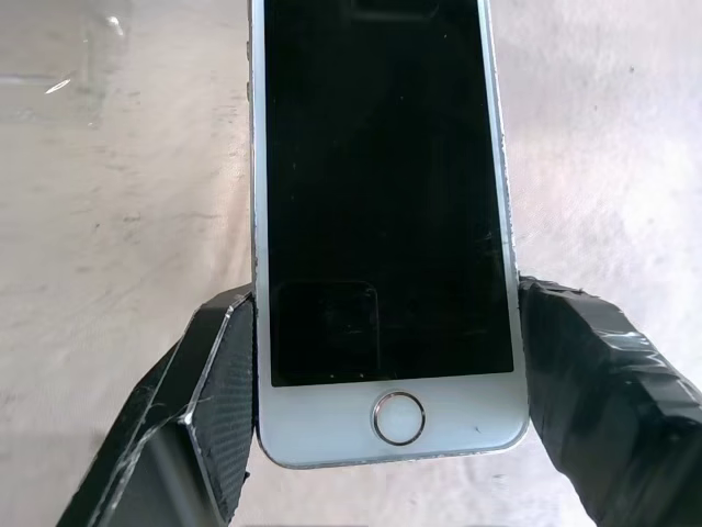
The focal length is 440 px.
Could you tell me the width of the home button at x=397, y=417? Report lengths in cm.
1
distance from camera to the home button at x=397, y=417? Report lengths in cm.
8
